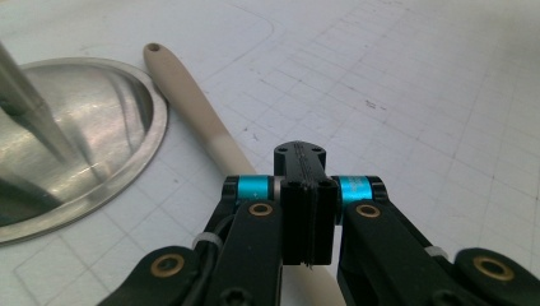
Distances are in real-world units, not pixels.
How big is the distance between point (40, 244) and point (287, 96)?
166 mm

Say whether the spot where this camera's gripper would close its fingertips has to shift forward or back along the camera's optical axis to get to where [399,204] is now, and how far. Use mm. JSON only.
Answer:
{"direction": "forward", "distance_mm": 41}

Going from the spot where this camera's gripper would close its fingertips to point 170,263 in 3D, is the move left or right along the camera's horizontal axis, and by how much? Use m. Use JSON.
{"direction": "left", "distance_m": 0.029}

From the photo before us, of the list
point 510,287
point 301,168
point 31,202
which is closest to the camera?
point 510,287

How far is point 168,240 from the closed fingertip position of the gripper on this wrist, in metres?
0.071

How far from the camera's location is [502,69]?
0.251 m

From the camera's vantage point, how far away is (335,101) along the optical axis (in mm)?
206

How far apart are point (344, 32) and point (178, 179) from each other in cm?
21.7

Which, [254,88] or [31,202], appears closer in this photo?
[31,202]

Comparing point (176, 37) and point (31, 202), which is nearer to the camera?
point (31, 202)

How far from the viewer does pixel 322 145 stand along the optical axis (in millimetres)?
177

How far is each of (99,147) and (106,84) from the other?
2.27 inches

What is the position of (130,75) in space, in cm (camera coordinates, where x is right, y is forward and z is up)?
(-10.4, 20.5, 5.7)

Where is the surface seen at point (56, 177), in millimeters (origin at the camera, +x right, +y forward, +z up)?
(-114, 146, -13)

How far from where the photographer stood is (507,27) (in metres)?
0.309

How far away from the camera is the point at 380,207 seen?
0.068 m

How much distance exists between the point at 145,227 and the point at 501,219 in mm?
191

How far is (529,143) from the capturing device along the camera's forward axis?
19.2 centimetres

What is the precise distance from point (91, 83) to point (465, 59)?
12.53 inches

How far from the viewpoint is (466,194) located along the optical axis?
0.162m

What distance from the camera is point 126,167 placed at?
154 mm

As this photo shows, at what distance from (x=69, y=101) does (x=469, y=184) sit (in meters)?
0.257

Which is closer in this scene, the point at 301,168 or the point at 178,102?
the point at 301,168

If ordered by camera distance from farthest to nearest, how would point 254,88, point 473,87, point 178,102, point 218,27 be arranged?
point 218,27, point 473,87, point 254,88, point 178,102

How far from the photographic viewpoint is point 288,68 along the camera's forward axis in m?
0.228

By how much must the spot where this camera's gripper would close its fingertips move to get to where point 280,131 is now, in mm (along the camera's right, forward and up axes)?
(-3, 69, 21)

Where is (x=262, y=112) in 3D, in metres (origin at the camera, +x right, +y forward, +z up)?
(-0.005, 0.193, 0.028)
